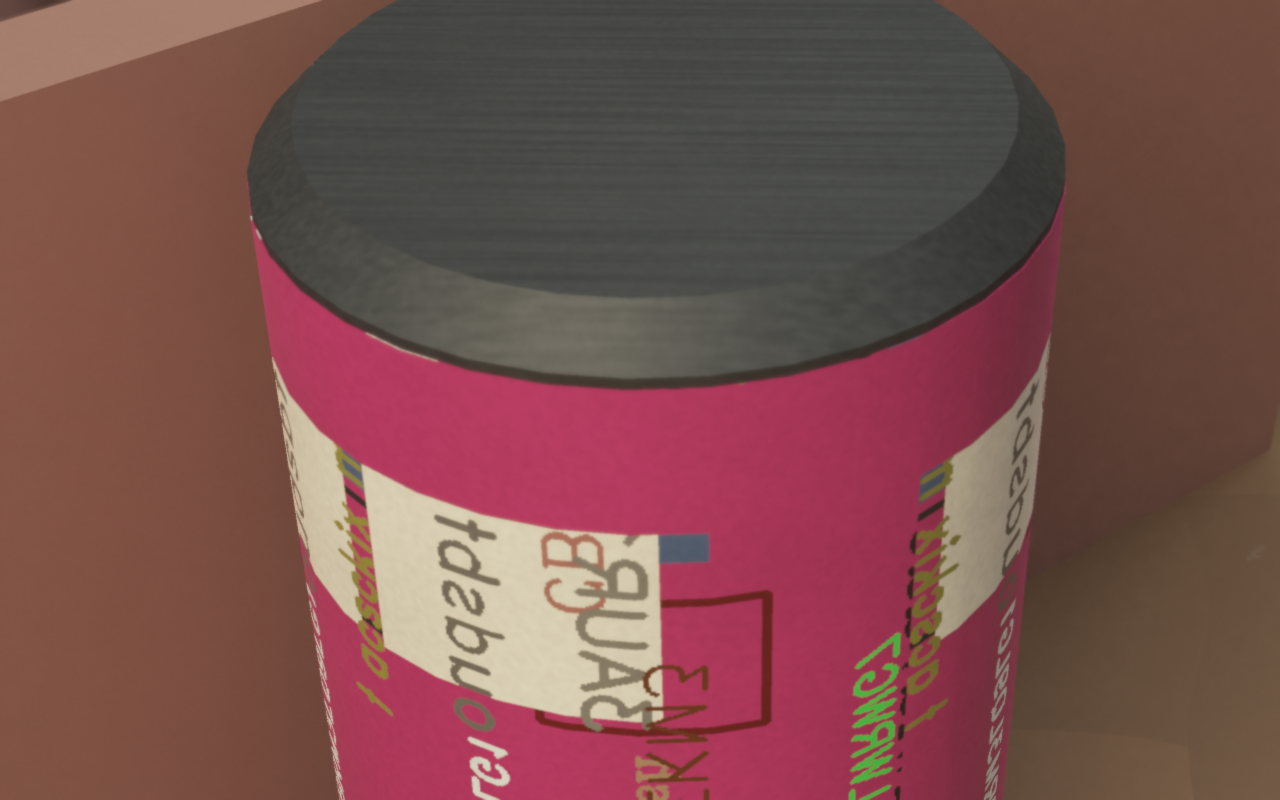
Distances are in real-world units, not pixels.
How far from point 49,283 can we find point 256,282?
0.02 meters

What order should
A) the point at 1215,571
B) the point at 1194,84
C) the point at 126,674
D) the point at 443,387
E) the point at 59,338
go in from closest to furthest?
the point at 443,387, the point at 59,338, the point at 126,674, the point at 1194,84, the point at 1215,571

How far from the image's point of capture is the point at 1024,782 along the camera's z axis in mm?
282

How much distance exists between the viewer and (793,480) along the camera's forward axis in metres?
0.16

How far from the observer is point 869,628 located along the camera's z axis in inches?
6.79

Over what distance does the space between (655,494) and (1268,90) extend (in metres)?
0.16

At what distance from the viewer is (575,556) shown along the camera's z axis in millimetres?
164

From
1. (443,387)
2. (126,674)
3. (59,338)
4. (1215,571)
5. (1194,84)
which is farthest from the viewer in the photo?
(1215,571)

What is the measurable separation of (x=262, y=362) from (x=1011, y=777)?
12.0 centimetres

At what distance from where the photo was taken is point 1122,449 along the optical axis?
311 mm

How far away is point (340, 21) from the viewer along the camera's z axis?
0.20 meters

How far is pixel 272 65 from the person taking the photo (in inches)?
7.78

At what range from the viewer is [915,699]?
0.18m

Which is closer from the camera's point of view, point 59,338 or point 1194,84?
point 59,338

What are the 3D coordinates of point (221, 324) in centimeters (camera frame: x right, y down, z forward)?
(-3.9, -0.7, 20.8)

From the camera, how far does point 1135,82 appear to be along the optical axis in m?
0.27

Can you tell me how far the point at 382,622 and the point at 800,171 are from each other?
0.05m

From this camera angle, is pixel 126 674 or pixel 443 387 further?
pixel 126 674

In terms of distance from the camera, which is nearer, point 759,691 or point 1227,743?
point 759,691

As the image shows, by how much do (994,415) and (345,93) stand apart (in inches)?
2.29

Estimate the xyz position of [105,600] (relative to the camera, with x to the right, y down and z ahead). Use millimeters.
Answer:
(-52, 20, 216)

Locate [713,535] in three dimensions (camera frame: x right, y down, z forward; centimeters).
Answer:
(0.5, 1.0, 16.2)
